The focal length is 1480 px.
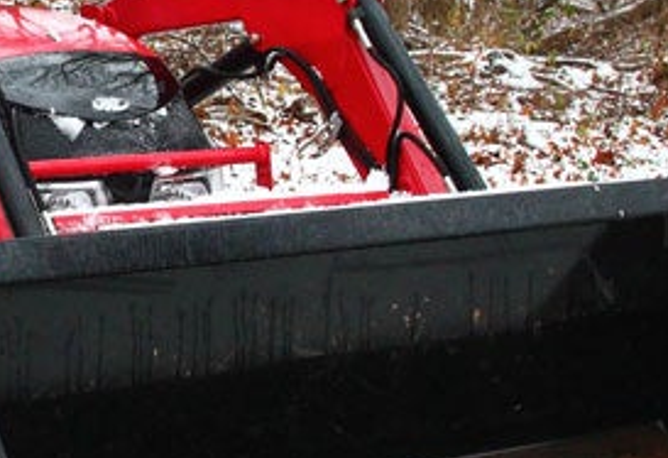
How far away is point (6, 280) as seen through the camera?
2.84m

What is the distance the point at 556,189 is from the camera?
3.51 m

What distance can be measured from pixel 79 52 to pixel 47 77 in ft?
0.54

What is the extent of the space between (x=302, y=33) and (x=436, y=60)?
24.4ft

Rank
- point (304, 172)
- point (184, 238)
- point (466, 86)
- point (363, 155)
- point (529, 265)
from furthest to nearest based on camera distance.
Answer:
point (466, 86) > point (304, 172) > point (363, 155) > point (529, 265) > point (184, 238)

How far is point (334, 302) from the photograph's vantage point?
133 inches

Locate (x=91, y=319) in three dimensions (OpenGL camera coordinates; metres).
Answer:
(-0.52, -0.19, -3.13)

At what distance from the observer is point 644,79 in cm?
1235

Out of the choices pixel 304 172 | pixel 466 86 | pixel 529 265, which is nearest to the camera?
pixel 529 265

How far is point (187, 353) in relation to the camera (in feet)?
10.7

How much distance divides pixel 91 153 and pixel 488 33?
28.8 ft

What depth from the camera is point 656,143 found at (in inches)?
442

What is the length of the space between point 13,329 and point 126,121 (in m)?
1.19

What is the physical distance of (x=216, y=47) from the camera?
10.8 metres

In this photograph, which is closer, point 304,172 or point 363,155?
point 363,155

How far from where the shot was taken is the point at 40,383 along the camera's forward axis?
3123 mm

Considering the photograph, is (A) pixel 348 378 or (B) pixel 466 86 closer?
(A) pixel 348 378

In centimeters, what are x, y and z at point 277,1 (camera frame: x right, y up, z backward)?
(-17, 67, -436)

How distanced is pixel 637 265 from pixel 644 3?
10676 mm

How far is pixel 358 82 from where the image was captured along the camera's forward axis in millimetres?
4153

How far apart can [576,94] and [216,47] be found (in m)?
2.93

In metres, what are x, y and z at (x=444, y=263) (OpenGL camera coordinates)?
(0.25, -0.08, -3.46)

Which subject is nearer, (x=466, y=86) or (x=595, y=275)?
(x=595, y=275)
